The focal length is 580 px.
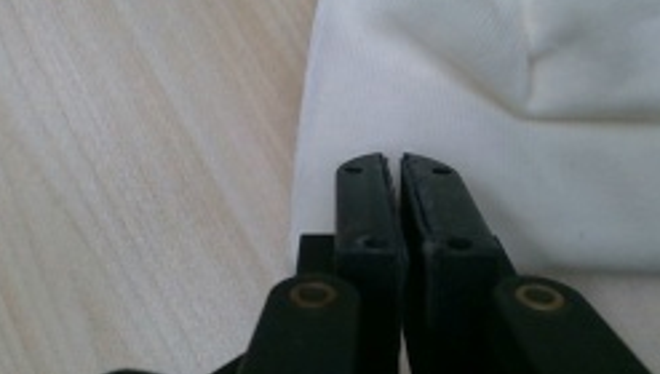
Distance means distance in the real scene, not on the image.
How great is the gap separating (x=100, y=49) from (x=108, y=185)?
0.03 metres

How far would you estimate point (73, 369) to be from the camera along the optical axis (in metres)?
0.13

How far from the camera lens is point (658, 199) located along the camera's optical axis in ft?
0.36

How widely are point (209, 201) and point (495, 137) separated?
0.209ft

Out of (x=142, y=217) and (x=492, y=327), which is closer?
(x=492, y=327)

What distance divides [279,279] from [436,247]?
0.06 metres

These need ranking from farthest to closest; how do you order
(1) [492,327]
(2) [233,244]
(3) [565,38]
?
(2) [233,244], (3) [565,38], (1) [492,327]

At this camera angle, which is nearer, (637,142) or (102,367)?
(637,142)

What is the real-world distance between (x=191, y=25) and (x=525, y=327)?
104 millimetres

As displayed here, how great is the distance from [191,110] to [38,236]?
0.05 meters

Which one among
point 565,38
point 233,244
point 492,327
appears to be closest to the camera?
point 492,327

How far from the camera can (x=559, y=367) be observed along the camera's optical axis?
0.06 meters

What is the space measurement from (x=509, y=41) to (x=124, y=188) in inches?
3.53

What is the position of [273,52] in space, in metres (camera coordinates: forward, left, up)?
(0.133, 0.013, 0.031)

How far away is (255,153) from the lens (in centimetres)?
13.2

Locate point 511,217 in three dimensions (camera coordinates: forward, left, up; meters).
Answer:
(0.096, -0.030, -0.005)

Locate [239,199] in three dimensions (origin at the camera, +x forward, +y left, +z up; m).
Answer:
(0.132, 0.020, -0.003)

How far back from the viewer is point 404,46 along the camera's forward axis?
11.4 cm

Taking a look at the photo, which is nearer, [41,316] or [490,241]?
[490,241]

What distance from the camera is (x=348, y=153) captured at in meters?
0.10

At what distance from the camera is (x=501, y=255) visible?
7.3 cm

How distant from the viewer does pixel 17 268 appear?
0.442 ft

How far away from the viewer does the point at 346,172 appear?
0.09 meters
